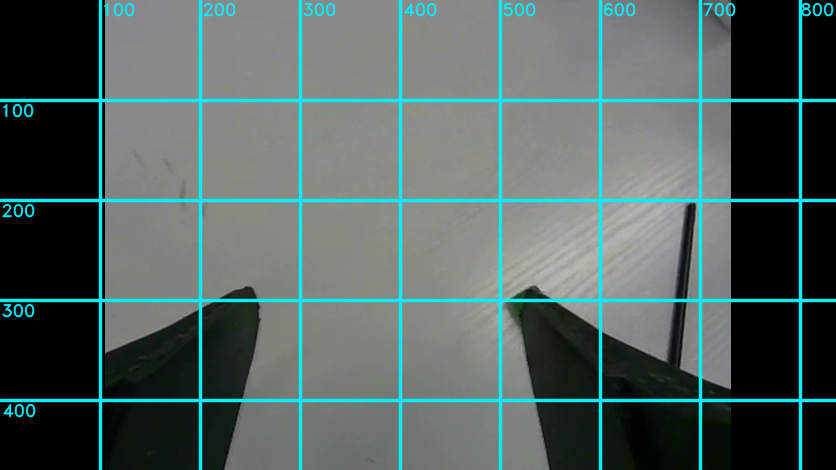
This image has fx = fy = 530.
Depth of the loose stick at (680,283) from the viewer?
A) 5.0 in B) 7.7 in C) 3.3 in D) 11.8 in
D
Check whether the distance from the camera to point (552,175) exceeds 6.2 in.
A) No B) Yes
B
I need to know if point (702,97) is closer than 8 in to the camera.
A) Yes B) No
B
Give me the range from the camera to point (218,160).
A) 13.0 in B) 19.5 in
A
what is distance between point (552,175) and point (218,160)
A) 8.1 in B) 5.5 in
A
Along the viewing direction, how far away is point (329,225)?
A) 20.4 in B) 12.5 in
B
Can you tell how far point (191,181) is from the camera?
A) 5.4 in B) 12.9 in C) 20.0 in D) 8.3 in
B
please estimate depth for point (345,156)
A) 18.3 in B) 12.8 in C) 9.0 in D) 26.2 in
B
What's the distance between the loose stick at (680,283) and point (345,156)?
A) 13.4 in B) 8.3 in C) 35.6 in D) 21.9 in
B
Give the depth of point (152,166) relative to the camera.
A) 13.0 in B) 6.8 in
A
